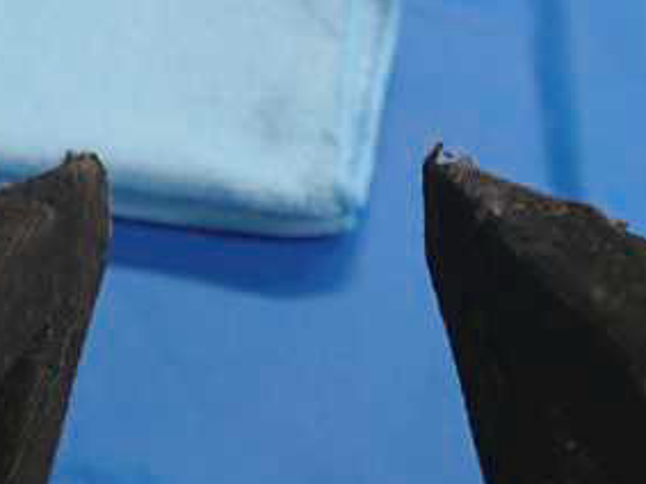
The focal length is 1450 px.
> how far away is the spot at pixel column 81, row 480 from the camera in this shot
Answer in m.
That's 0.386 metres.
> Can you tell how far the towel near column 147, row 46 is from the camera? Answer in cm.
47.5 centimetres, roughly.
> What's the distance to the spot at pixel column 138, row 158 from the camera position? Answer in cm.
About 44.1 centimetres.
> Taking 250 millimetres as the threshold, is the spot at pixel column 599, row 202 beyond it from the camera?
Yes.
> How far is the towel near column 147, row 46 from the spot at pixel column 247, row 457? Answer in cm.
Estimated: 15.0 centimetres.
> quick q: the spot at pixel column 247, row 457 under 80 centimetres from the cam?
Yes.
